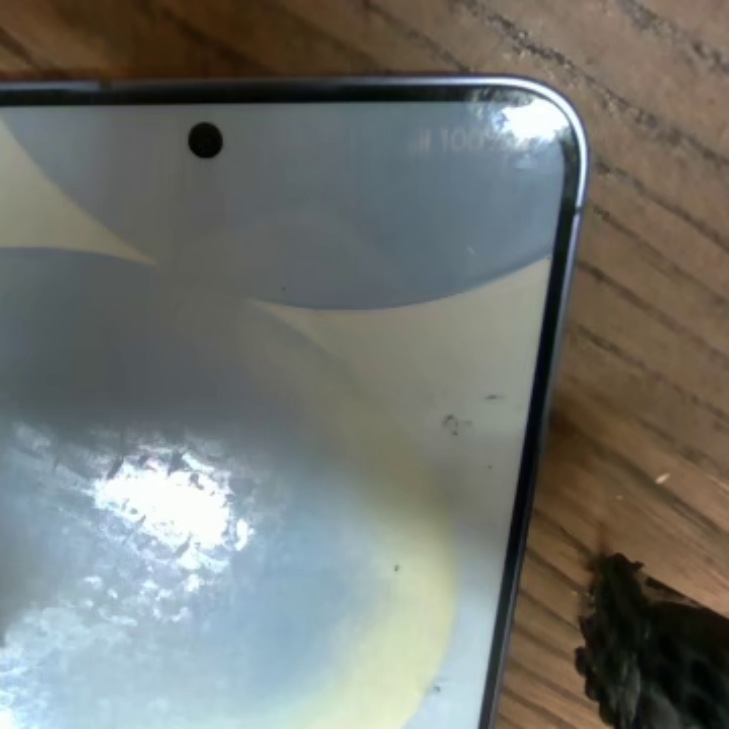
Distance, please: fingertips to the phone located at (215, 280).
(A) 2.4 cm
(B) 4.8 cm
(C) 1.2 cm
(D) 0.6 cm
B
